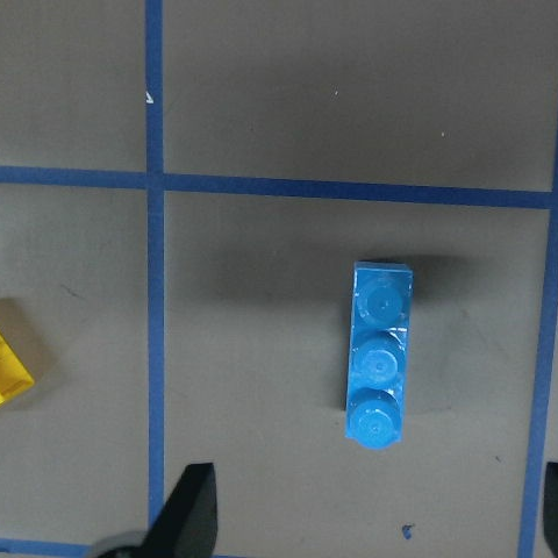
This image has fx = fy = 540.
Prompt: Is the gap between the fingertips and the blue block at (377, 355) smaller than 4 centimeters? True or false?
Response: False.

